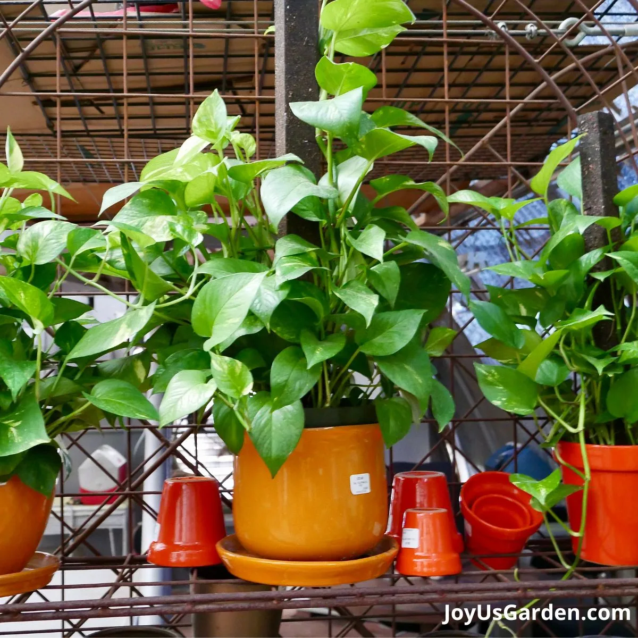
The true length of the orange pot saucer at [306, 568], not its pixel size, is 20.5 centimeters.
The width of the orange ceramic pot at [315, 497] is 20.2 centimeters.
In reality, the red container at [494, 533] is 11.5 centimeters wide.
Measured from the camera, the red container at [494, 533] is 140.5 centimeters away.
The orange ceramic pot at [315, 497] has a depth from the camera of 118.8 centimeters.
